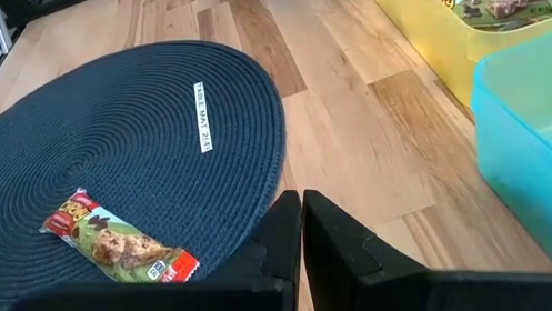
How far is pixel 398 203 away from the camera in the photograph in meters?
0.224

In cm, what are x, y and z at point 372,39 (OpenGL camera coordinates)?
(8.6, 10.4, -33.6)

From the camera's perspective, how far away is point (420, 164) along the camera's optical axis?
23.8cm

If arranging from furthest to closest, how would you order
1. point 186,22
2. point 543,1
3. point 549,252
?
point 186,22 → point 543,1 → point 549,252

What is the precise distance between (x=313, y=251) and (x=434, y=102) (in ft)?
0.710

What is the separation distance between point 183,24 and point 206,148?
22.8cm

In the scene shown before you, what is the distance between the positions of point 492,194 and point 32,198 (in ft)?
1.105

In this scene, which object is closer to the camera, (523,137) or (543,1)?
(523,137)

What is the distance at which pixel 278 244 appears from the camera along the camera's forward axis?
0.242 ft

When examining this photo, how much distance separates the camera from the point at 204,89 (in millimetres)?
347

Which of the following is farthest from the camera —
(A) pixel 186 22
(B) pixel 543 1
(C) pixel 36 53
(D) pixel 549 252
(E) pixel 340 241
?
(C) pixel 36 53

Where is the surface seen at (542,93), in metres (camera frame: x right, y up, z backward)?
(0.148, 0.034, -0.212)

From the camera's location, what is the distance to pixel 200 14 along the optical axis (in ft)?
1.502

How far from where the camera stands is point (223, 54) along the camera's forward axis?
1.244 feet

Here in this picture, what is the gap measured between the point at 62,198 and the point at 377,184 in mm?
242

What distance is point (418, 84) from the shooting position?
0.284 m

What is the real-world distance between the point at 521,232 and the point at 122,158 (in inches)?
11.04

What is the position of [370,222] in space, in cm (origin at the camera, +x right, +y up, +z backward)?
(5.4, -3.9, -22.0)

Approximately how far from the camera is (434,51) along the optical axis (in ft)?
0.898

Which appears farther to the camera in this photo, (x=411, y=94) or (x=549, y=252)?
(x=411, y=94)

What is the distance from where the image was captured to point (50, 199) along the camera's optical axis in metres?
0.297

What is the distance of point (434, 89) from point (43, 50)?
0.516 m

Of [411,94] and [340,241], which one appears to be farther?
[411,94]
